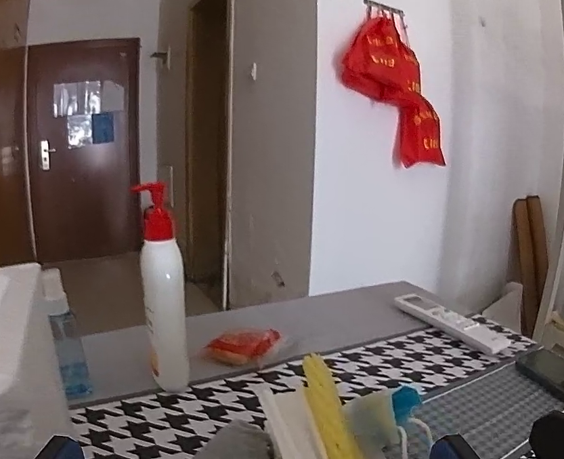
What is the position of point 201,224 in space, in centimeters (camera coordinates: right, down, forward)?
(-56.6, -4.5, 292.2)

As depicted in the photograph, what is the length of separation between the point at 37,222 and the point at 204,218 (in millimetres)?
1712

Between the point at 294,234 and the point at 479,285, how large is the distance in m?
1.171

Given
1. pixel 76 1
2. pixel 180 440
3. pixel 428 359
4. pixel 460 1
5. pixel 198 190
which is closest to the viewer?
pixel 180 440

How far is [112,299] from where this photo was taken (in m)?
2.653

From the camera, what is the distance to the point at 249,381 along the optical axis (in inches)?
15.99

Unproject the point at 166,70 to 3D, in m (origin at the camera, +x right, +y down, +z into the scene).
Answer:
(-0.947, -1.402, 3.326)

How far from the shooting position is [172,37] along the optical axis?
122.33 inches

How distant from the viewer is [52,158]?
3.322m

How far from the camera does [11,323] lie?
0.508ft

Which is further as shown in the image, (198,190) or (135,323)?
(198,190)

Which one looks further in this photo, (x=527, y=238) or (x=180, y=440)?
(x=527, y=238)

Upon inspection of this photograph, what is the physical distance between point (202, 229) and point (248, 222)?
98.5 cm

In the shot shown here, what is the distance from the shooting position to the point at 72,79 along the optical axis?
327.9 centimetres

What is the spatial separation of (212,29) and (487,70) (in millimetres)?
1771

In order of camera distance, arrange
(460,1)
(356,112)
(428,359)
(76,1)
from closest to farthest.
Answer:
(428,359) → (356,112) → (460,1) → (76,1)

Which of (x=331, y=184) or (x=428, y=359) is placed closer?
(x=428, y=359)

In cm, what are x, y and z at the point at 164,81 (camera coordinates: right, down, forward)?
(-97.4, -132.2, 336.8)

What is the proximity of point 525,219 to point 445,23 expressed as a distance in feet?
3.971

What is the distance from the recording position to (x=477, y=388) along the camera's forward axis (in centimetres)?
39.7

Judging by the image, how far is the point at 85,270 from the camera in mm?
3258

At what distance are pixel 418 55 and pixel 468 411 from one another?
1621 millimetres

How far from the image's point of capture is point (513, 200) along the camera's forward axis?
2.130 m
